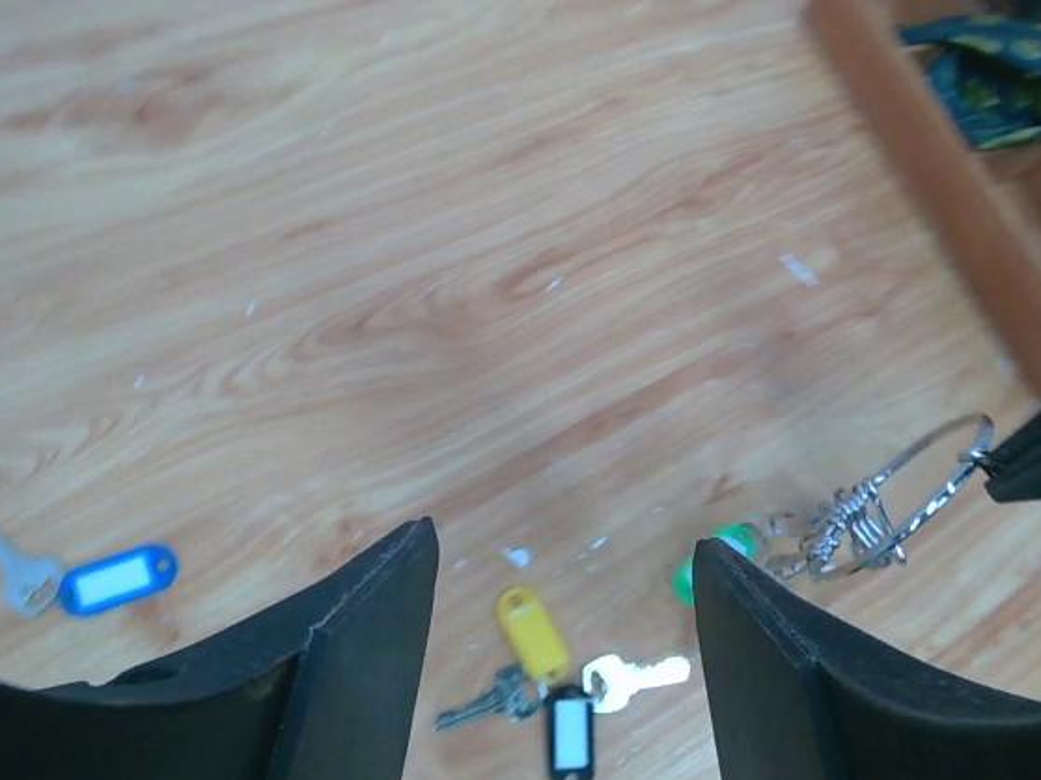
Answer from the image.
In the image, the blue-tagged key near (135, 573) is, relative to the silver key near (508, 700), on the left.
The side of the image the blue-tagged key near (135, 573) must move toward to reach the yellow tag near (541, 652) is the right.
